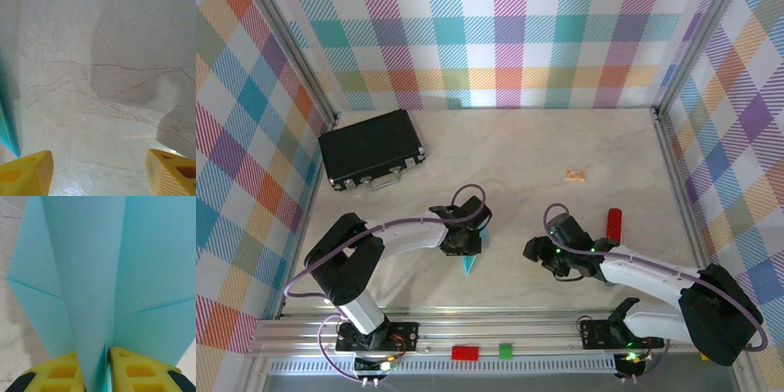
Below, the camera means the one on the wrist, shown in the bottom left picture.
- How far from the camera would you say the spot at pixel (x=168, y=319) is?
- 0.092m
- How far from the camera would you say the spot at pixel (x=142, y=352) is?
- 0.095m
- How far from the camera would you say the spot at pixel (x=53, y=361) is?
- 0.073m
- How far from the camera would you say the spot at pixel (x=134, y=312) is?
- 0.090m
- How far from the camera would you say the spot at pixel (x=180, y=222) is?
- 0.081m
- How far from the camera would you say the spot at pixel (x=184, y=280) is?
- 0.088m
